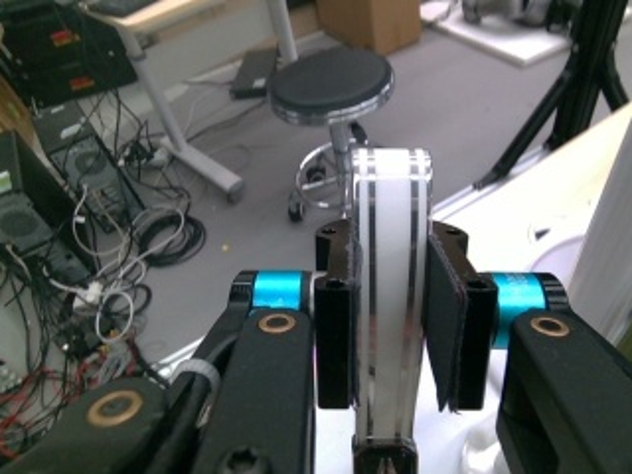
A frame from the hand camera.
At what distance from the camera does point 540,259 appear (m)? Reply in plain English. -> Maybe 0.34 m.
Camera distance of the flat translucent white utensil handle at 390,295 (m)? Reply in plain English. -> Close to 0.09 m.
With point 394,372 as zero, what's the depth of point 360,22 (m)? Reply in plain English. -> By about 2.02 m.
